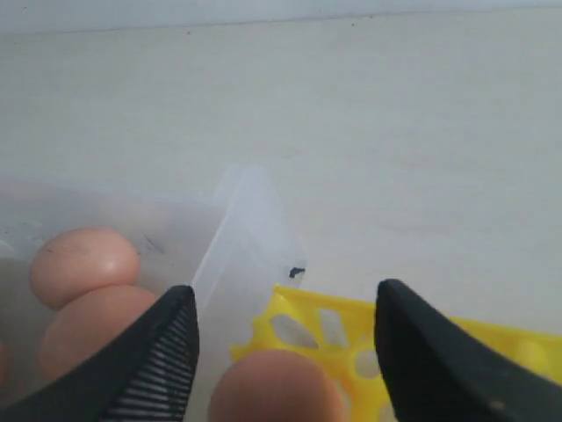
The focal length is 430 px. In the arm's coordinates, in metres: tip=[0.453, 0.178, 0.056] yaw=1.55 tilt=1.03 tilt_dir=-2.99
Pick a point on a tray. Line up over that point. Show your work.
Tray: at (303, 322)
Where the gripper would land: (332, 390)
Error right in the picture ~ -0.008 m
Error up in the picture ~ 0.024 m
Picture right, in the arm's axes = (cos(yaw), sin(yaw)) = (cos(1.55), sin(1.55)) = (0.021, 1.000)
Picture up, in the arm's axes = (-sin(yaw), cos(yaw)) = (-1.000, 0.021)
Move = error right * picture right + error up * picture up = -0.008 * (0.021, 1.000) + 0.024 * (-1.000, 0.021) = (-0.024, -0.007) m
Target = tip + move = (0.453, 0.178) + (-0.024, -0.007) = (0.429, 0.171) m
Length of the move = sqrt((-0.024)**2 + (-0.007)**2) = 0.025 m
Lined up before the move (within 0.02 m)? 0.025 >= 0.02, so no
